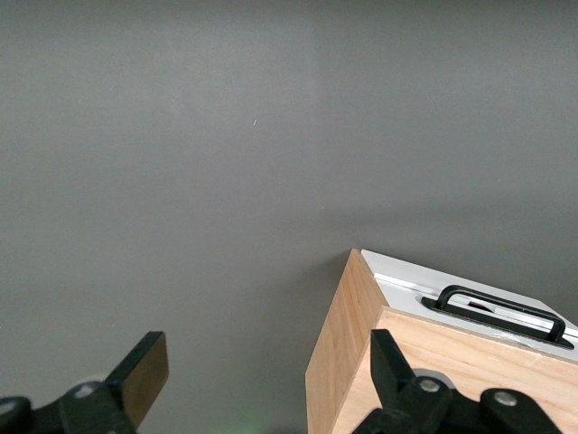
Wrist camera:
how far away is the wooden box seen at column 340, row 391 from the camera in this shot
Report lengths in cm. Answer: Looks like 42.6 cm.
